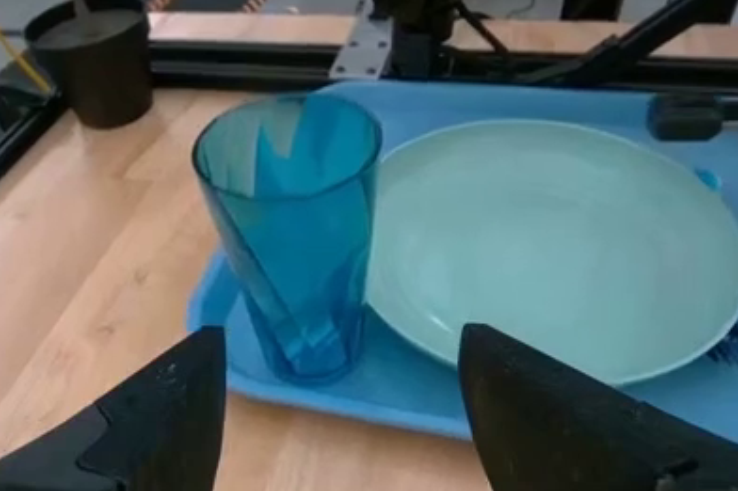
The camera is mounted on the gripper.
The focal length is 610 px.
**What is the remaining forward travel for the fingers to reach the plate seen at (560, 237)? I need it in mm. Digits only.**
310

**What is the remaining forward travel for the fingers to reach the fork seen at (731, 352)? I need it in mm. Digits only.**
216

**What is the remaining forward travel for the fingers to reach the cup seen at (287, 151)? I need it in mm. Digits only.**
230

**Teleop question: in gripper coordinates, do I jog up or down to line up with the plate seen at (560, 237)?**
down

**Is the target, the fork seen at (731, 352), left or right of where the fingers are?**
right

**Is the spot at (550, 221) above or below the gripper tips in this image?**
above

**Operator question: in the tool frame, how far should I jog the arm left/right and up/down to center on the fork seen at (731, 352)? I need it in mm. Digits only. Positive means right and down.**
+252, +119

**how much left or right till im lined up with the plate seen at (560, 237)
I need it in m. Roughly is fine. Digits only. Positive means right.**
+0.18

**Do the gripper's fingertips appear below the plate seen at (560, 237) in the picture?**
yes

